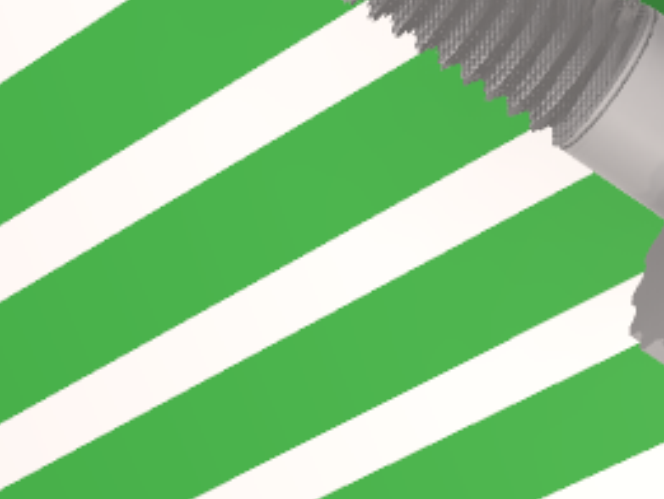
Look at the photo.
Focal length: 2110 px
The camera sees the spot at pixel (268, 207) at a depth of 24cm.
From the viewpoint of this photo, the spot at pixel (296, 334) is 24cm away.
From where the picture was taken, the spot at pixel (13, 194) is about 24cm away.
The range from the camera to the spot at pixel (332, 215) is 23cm.
